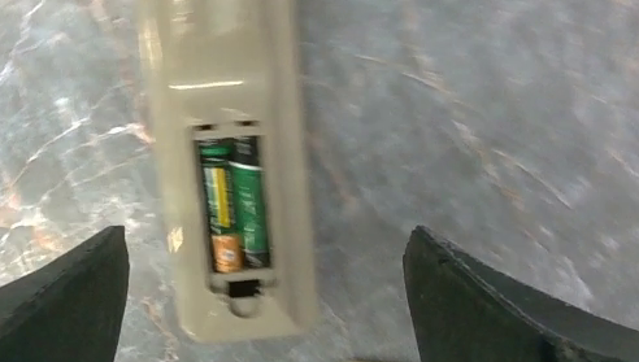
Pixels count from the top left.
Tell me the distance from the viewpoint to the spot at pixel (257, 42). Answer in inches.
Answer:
approximately 6.6 inches
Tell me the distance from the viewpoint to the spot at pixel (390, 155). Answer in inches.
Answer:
approximately 8.0 inches
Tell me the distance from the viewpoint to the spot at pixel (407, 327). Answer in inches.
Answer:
approximately 8.6 inches
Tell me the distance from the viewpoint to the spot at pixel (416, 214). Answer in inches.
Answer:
approximately 8.2 inches
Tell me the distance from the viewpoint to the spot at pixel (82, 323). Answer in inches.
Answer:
approximately 4.3 inches
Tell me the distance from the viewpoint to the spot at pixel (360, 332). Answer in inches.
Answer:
approximately 8.6 inches
